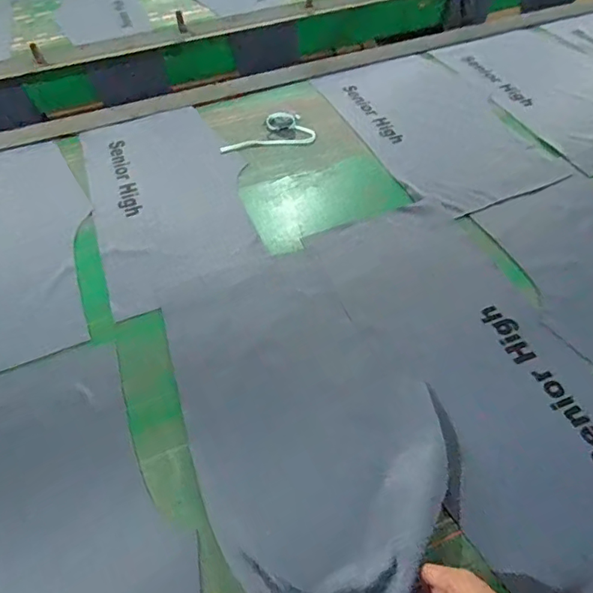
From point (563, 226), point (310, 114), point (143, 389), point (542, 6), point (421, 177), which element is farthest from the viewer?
point (542, 6)

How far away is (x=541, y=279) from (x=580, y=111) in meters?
0.569

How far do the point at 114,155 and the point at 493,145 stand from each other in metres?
0.871

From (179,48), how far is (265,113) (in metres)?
0.692

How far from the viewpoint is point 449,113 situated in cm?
119.7

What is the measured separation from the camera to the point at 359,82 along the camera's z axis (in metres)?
1.298

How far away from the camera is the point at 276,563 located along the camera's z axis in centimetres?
55.1

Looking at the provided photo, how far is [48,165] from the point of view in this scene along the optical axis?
1.094 meters

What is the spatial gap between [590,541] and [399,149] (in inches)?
32.45

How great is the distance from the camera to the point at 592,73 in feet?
4.383

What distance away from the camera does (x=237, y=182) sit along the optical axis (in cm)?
100.6

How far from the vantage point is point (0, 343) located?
2.599 feet

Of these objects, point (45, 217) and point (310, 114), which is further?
point (310, 114)

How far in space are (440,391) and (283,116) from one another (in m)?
0.777

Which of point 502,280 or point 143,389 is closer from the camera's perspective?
point 143,389

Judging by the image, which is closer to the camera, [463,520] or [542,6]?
[463,520]

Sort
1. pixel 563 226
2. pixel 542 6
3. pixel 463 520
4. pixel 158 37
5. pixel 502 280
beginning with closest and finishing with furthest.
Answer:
1. pixel 463 520
2. pixel 502 280
3. pixel 563 226
4. pixel 158 37
5. pixel 542 6

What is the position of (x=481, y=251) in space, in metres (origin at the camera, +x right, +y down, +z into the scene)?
(0.329, -0.081, 0.855)

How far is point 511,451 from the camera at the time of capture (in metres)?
0.639

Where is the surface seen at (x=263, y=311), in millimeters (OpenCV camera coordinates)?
(-56, 26, 800)

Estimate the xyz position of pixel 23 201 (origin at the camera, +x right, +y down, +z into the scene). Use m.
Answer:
(-0.584, -0.203, 1.019)

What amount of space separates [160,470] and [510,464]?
459mm

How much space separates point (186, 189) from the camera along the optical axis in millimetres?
1001
